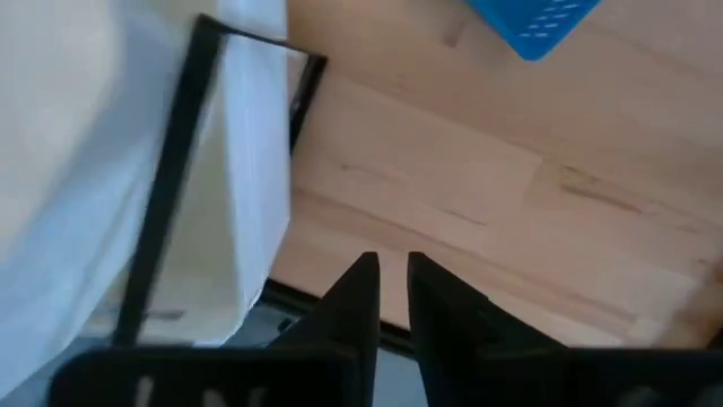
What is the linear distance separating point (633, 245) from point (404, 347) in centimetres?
20.8

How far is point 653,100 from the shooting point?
0.823 feet

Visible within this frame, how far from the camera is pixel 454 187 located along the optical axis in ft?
0.953

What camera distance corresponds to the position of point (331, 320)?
63 millimetres

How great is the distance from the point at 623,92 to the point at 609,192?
0.073 metres

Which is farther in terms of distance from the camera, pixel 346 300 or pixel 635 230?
pixel 635 230

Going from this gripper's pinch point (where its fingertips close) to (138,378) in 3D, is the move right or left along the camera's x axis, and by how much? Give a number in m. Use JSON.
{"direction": "left", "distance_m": 0.032}

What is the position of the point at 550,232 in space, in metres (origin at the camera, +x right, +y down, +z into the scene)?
(0.151, 0.023, 0.291)

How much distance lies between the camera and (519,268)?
30.5 cm

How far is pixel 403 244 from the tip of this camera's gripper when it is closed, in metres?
0.207

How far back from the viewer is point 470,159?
0.923 ft

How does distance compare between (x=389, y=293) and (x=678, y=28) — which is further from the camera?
(x=389, y=293)

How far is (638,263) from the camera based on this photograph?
289 mm

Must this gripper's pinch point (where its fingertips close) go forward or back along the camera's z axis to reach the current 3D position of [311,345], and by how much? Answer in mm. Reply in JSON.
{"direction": "back", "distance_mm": 53}

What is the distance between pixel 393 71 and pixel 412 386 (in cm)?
28.7

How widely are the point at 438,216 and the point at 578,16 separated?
0.162m

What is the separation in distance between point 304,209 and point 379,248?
7.2 centimetres

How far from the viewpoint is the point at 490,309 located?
0.069 metres

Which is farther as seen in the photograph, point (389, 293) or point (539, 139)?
point (389, 293)

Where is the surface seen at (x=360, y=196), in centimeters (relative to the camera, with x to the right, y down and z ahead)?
(0.0, -0.6, 30.5)

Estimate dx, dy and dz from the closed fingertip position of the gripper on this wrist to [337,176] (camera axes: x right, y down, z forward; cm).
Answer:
(-3.0, -4.0, 19.4)

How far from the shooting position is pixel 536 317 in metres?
0.317

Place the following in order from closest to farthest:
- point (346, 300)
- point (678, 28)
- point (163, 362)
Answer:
point (163, 362) < point (346, 300) < point (678, 28)

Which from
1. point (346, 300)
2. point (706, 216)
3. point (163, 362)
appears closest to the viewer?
point (163, 362)

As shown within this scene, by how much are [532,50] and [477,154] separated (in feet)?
0.285

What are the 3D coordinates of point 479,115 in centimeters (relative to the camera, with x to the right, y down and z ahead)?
(8.7, -6.5, 26.9)

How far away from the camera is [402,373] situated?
1.149 feet
